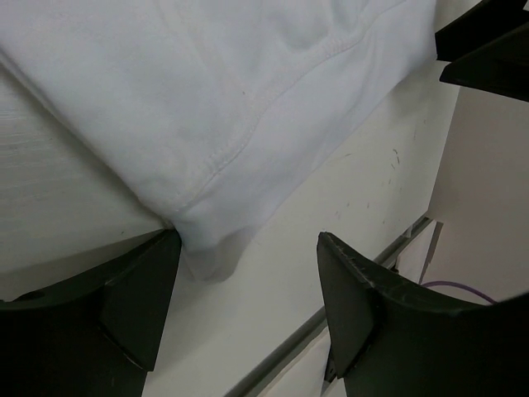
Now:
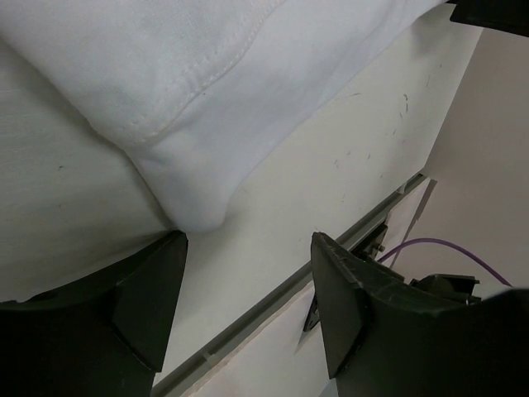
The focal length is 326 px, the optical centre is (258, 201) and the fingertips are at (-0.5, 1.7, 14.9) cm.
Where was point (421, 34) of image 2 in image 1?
[399, 99]
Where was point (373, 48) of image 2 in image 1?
[354, 120]
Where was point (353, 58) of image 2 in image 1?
[339, 128]
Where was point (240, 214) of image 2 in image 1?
[253, 265]
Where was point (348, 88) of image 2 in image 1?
[338, 152]
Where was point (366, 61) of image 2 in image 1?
[351, 129]
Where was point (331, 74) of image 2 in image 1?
[321, 143]
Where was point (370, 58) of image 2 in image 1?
[353, 127]
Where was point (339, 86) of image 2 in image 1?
[330, 151]
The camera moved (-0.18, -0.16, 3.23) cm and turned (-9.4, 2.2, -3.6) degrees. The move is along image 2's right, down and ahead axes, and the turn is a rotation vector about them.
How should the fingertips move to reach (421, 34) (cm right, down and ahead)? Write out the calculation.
Same point in image 1: (399, 99)
Lens distortion: small
Corrected for the turn = (399, 99) rotated by (9.4, -2.2, 3.6) degrees = (401, 48)
Shift in x = 401 − 421 = -20 px
Pixels from centre = 401 − 258 = 143 px
Depth = (focal length × move right − pixels from centre × move ahead) ÷ shift = (326 × (-0.18) − 143 × 3.23) ÷ (-20) = (-58.68 − 461.89) ÷ (-20) = -520.57 ÷ (-20) = 26.0 cm
Right of the camera ≈ 13.2 cm
Down from the camera ≈ -13.5 cm
Offset = (right, down, depth) − fingertips = (13.2, -13.5, 26.0) − (-0.5, 1.7, 14.9) = (13.7, -15.2, 11.1) cm
If I closed now, would that point be between the fingertips? no
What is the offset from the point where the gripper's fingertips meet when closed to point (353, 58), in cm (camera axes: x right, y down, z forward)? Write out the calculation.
Same point in image 1: (339, 128)
Lens distortion: small
Corrected for the turn = (339, 128) rotated by (9.4, -2.2, 3.6) degrees = (336, 75)
Shift in x = 336 − 353 = -17 px
Pixels from centre = 336 − 258 = 78 px
Depth = (focal length × move right − pixels from centre × move ahead) ÷ shift = (326 × (-0.18) − 78 × 3.23) ÷ (-17) = (-58.68 − 251.94) ÷ (-17) = -310.62 ÷ (-17) = 18.3 cm
Right of the camera = (x − centre x) × depth ÷ focal length = (353 − 258) × 18.3 ÷ 326 = 5.3 cm
Down from the camera = (y − centre y) × depth ÷ focal length = (58 − 201) × 18.3 ÷ 326 = -8.0 cm
Offset = (right, down, depth) − fingertips = (5.3, -8.0, 18.3) − (-0.5, 1.7, 14.9) = (5.8, -9.7, 3.4) cm
If I closed now, would that point be between the fingertips? no
